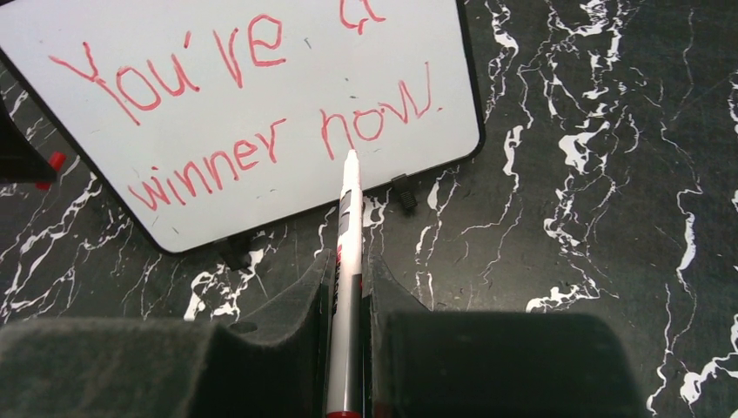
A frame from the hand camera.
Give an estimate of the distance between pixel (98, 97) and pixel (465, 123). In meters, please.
0.265 meters

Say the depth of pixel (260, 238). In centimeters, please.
35.1 centimeters

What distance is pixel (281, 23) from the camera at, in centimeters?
24.6 centimeters

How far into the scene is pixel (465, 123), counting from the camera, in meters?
0.296 meters

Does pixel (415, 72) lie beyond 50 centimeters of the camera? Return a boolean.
false

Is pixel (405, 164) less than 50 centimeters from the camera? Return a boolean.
true

